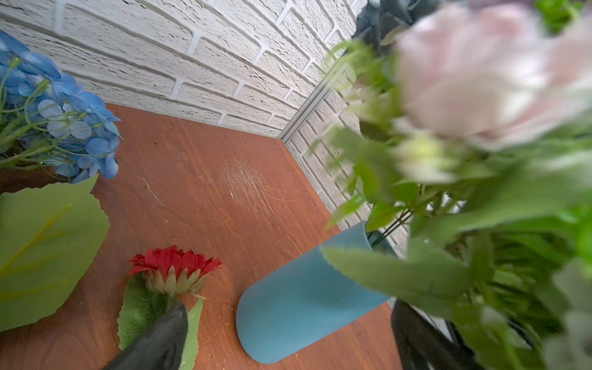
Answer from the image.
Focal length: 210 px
Depth to the point at [341, 351], please. I need it in centimeters. Just the number.
Answer: 38.9
Estimate how far from the lens the point at [308, 137] is. I need it in centimeters. Just the number.
Answer: 77.4
Which is nearer to the camera, would you say: the point at [174, 145] or the point at [320, 213]?
Answer: point at [174, 145]
Is the point at [222, 205] more in the foreground than the point at [210, 287]? Yes or no?
Answer: No.
